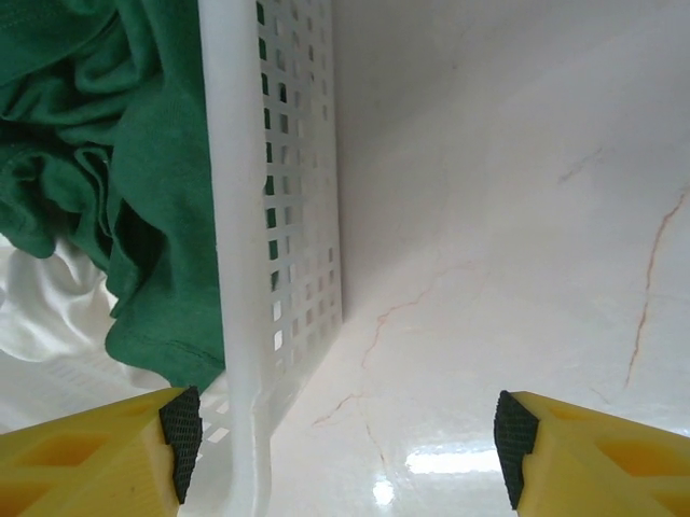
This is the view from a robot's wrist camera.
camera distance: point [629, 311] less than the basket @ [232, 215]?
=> No.
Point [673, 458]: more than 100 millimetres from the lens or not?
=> No.
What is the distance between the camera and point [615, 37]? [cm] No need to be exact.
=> 14 centimetres.
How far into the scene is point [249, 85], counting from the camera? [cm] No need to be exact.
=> 10 centimetres.
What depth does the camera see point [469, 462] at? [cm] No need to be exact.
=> 20 centimetres.
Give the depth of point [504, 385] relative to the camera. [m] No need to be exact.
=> 0.18 metres.
